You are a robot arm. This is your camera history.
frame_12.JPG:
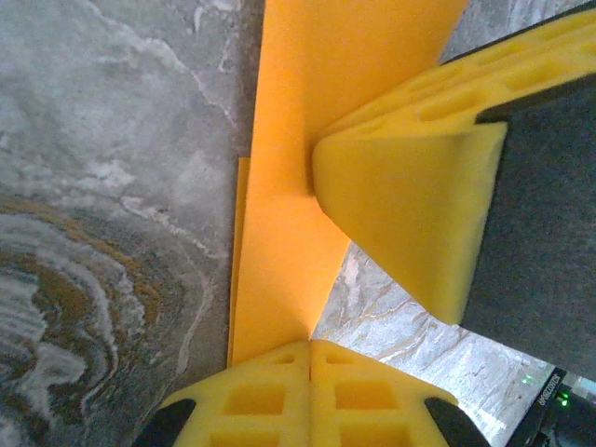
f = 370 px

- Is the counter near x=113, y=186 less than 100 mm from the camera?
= yes
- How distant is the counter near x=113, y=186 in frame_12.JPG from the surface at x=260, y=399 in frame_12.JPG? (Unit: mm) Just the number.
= 48
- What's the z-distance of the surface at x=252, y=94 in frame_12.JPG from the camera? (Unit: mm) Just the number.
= 67
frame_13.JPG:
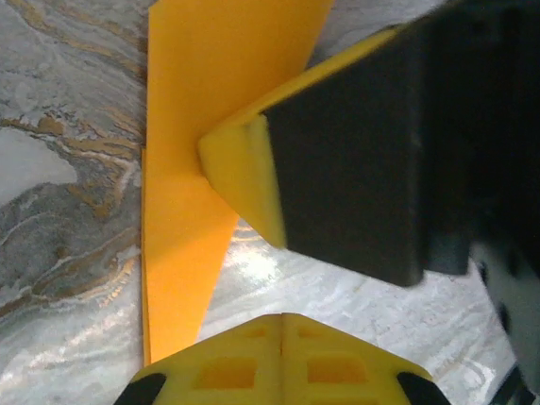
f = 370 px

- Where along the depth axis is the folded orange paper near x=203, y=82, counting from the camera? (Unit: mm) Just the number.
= 112
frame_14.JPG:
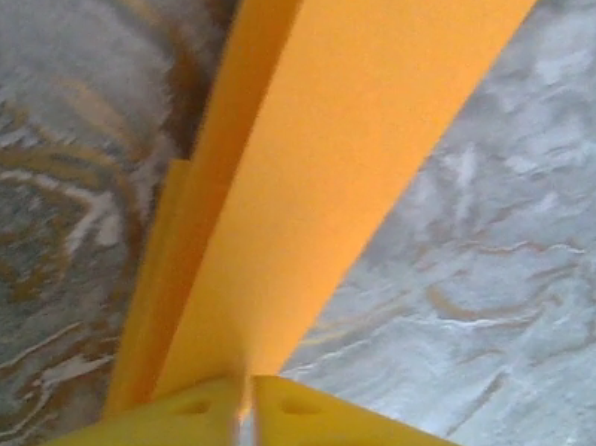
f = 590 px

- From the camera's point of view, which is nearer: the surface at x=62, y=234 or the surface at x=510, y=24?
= surface at x=62, y=234
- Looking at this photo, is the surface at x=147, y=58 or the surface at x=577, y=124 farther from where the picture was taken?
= surface at x=577, y=124
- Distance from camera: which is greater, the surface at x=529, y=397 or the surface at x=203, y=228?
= surface at x=529, y=397
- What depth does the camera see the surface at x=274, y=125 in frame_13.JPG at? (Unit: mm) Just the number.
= 80
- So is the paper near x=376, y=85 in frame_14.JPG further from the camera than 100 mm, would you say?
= no
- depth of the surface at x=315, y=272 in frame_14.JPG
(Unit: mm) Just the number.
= 92
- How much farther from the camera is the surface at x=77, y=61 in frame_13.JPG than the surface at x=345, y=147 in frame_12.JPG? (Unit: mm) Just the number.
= 27
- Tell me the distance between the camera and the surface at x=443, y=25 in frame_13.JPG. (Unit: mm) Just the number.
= 68
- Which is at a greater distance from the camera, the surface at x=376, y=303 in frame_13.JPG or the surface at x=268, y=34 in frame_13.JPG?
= surface at x=376, y=303 in frame_13.JPG
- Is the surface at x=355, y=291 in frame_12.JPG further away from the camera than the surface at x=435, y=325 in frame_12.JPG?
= no
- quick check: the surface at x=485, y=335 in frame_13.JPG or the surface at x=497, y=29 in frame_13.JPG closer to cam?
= surface at x=497, y=29 in frame_13.JPG
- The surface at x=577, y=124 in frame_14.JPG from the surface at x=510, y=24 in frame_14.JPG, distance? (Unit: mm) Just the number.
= 56
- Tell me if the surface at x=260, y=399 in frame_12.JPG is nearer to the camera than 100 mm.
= yes
